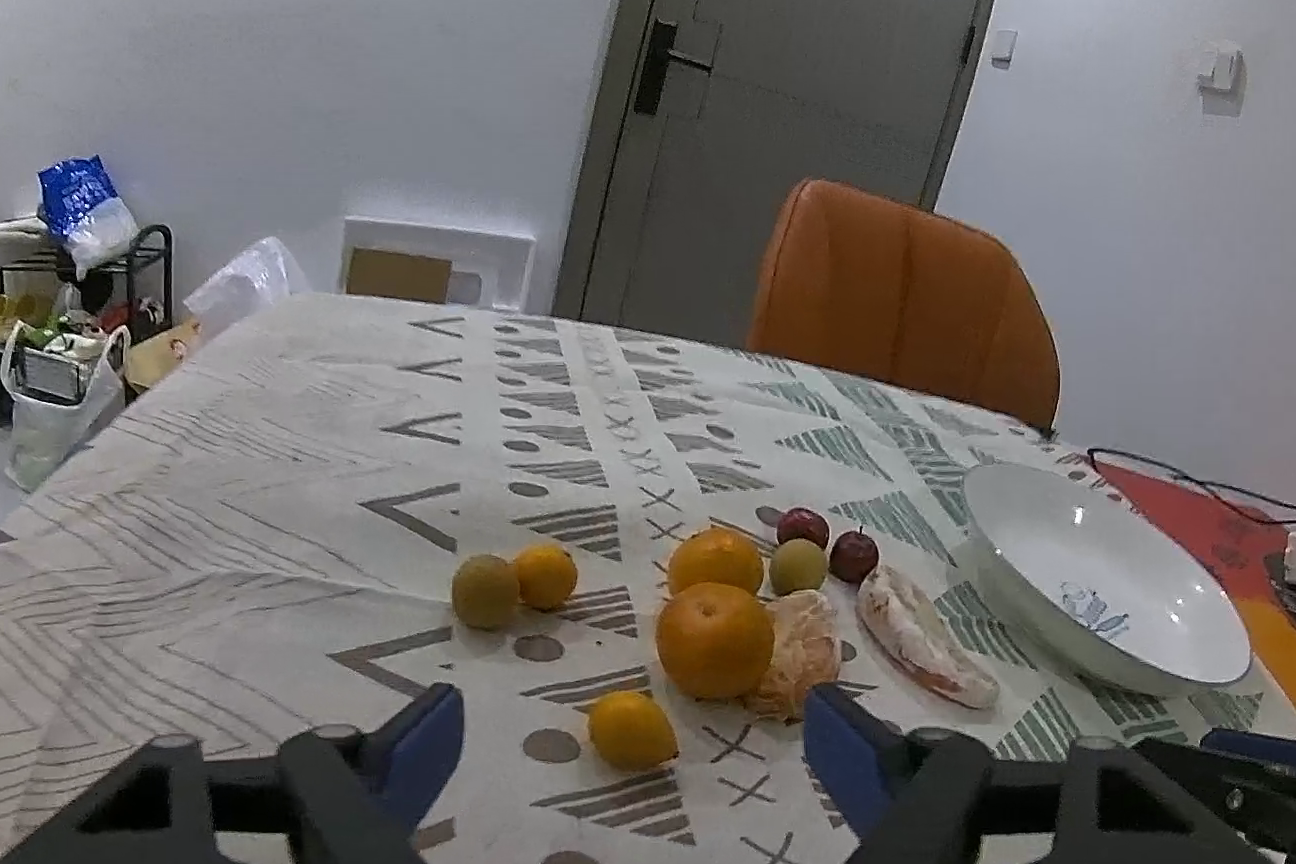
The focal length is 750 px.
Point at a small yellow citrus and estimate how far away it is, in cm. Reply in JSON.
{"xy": [630, 729], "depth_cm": 22.3}
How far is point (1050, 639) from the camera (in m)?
0.318
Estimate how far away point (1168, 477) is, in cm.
70.6
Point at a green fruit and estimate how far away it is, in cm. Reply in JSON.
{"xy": [485, 590], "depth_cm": 26.3}
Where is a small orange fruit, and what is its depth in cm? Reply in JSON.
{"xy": [713, 630], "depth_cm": 24.9}
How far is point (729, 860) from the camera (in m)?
0.204
